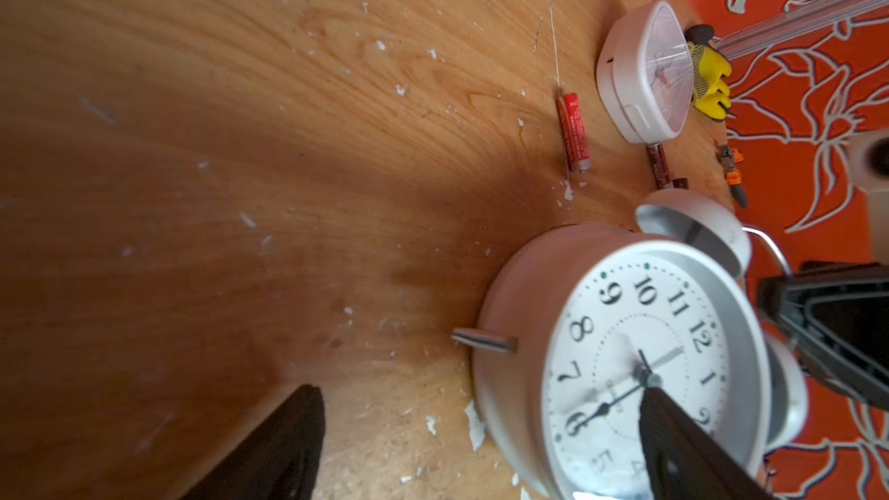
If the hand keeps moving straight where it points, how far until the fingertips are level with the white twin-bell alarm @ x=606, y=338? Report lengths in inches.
1.6in
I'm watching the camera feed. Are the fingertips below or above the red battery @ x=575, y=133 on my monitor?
below
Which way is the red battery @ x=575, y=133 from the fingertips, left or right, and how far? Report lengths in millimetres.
right by 56mm
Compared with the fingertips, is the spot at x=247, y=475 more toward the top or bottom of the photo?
bottom
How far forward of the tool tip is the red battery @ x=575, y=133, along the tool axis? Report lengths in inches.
6.3in
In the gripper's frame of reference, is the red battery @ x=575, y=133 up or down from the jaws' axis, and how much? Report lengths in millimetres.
up by 27mm
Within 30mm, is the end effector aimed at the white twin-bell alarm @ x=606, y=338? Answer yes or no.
no
